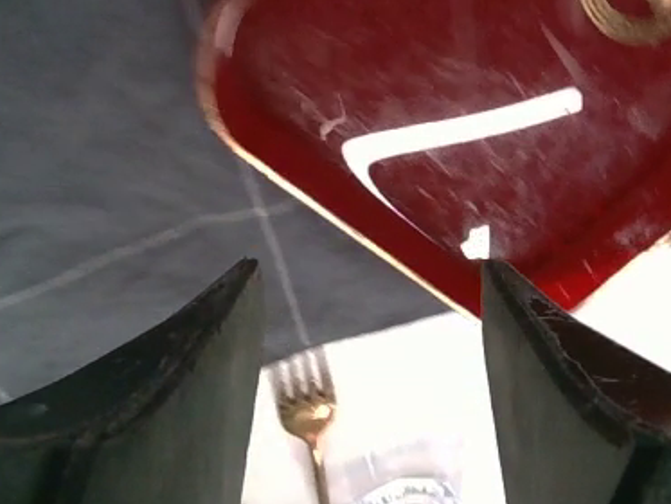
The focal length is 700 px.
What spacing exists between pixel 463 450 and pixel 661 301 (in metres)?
0.120

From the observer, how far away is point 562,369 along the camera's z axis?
0.088 m

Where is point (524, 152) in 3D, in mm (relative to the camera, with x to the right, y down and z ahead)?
(62, -33, 223)

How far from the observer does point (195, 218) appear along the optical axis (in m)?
0.210

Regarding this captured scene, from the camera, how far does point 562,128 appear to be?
0.724ft

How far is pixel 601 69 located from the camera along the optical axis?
209mm

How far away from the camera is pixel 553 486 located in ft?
0.295

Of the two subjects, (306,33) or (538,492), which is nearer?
(538,492)

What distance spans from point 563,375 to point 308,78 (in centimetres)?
12.6

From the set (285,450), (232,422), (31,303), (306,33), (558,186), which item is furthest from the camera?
(285,450)

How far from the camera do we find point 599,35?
0.201 meters

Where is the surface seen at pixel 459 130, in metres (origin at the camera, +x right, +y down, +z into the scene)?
(0.038, -0.038, 0.212)

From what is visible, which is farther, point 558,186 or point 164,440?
point 558,186

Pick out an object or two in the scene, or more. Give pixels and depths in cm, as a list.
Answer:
- tray [520,26]: 19.4 cm

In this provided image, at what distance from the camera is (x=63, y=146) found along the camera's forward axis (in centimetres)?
18.5

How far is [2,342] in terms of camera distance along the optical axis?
22.0 cm

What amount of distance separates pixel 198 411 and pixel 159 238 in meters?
0.121

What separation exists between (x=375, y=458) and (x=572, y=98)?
0.645ft
